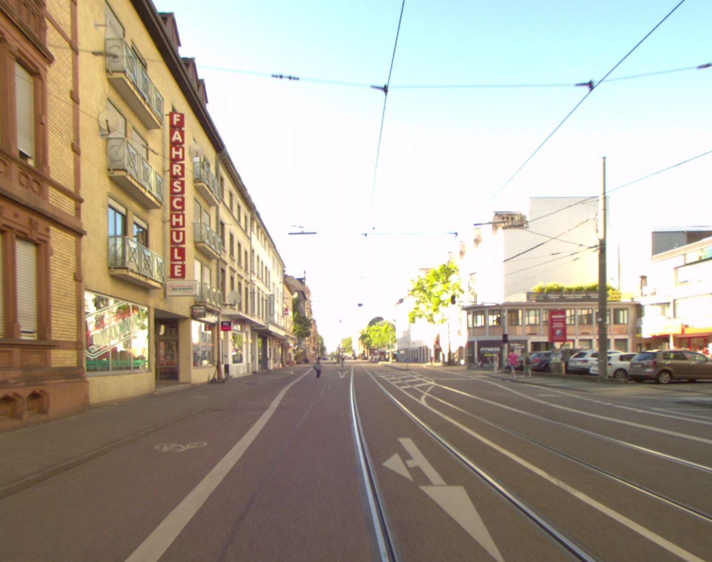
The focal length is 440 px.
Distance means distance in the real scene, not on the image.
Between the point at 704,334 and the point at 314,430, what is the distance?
44.8 metres

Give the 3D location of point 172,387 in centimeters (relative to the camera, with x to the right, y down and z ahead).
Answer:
(-793, 452, 1782)

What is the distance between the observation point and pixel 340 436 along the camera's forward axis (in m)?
8.71

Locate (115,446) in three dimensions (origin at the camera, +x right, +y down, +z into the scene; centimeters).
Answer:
(-450, 305, 747)

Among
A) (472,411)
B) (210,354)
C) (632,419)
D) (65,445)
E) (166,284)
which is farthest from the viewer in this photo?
(210,354)

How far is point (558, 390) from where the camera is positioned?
2040 centimetres

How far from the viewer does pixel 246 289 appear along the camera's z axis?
32908mm

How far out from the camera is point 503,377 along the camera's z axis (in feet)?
97.7

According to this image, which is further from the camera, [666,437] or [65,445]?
[666,437]

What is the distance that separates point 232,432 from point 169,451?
201 cm

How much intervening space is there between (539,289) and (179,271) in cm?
3900

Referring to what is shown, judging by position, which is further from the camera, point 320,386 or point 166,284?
point 320,386

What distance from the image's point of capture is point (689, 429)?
31.9 ft

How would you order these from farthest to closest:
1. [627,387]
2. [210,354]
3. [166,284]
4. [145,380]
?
1. [210,354]
2. [627,387]
3. [166,284]
4. [145,380]

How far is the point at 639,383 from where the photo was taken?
21.9 m

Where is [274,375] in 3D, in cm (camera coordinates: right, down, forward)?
(-670, 767, 3447)

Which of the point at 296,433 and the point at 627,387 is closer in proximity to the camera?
the point at 296,433

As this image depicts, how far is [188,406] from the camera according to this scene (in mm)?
13398

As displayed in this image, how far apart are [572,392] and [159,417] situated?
16914 mm

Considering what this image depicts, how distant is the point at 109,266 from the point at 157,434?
5.74 m

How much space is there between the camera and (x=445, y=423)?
34.0 feet

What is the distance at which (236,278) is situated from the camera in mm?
29798

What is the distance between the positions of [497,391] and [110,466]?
16.7 meters
